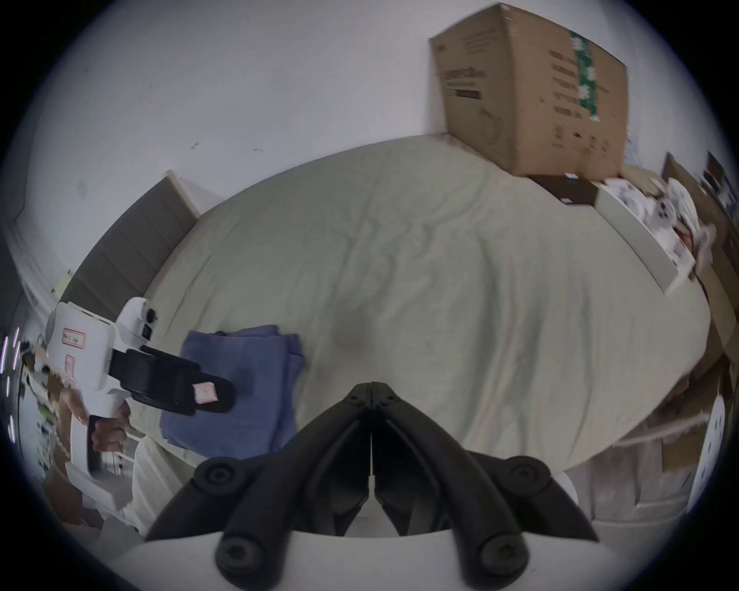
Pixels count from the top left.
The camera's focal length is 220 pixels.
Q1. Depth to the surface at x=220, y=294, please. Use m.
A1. 0.413 m

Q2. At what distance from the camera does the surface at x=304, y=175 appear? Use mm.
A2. 772 mm

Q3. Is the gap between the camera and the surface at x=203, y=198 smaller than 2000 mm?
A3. yes

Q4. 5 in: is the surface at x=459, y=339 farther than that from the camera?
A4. yes

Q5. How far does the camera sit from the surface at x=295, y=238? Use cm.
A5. 46.0 cm

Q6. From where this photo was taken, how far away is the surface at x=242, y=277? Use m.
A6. 0.426 m

